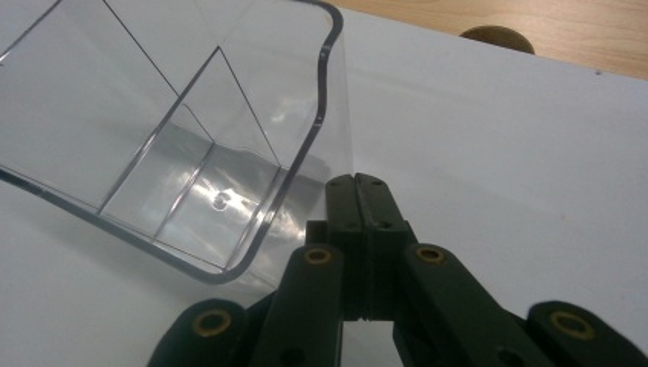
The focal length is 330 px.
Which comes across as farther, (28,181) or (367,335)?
(28,181)

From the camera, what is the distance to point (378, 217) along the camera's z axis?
0.09 m

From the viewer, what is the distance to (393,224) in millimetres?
83

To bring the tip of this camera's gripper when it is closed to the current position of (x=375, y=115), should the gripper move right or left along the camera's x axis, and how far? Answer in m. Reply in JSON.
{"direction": "right", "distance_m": 0.019}

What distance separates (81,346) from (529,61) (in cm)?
26.1

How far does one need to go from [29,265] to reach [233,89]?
0.453ft

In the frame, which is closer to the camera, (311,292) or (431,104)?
(311,292)

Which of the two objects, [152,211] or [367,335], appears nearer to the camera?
[367,335]

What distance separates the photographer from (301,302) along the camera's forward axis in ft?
0.20

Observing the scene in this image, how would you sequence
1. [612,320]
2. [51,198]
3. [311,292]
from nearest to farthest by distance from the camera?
[311,292] → [612,320] → [51,198]

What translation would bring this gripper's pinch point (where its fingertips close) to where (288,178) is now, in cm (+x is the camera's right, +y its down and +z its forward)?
(-2.6, -1.1, 5.4)

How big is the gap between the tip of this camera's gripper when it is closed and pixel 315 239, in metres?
0.03

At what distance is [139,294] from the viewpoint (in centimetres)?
15.1

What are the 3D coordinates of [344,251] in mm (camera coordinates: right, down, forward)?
(5, 16, 80)

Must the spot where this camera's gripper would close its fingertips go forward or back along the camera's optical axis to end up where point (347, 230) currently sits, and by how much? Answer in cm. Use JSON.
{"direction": "back", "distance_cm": 3.2}

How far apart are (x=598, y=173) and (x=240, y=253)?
16.6 centimetres

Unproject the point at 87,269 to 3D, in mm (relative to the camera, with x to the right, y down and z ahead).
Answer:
(-114, 42, 159)

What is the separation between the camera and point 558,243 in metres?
0.14

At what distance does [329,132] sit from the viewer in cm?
17.7

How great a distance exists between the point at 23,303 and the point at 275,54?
7.24 inches

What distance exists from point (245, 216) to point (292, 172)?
1.25 inches

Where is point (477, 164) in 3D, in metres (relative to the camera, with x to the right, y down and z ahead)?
(0.074, -0.009, 0.158)

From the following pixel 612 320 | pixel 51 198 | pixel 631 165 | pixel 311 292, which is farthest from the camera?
pixel 51 198

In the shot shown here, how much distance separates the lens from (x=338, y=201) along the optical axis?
9.5cm

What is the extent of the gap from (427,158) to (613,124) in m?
0.09

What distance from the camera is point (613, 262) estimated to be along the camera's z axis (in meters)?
0.13

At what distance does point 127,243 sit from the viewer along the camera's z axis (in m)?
0.16
